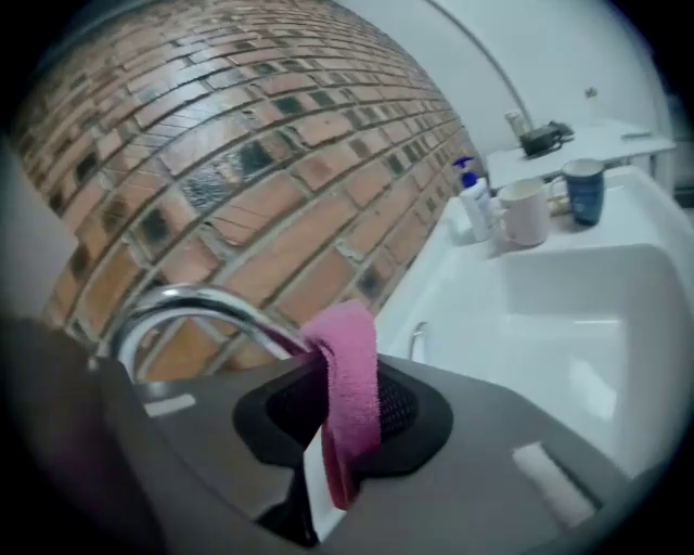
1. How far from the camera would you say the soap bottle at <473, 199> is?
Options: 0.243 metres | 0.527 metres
0.243 metres
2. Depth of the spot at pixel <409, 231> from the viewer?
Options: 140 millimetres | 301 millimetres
301 millimetres
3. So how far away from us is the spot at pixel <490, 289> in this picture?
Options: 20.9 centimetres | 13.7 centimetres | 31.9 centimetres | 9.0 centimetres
20.9 centimetres
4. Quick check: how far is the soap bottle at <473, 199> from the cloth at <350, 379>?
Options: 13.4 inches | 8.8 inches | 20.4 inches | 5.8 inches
13.4 inches
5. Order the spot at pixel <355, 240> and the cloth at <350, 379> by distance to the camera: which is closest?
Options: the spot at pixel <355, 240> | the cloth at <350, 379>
the cloth at <350, 379>
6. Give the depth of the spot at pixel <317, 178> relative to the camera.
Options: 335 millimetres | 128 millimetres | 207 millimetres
207 millimetres
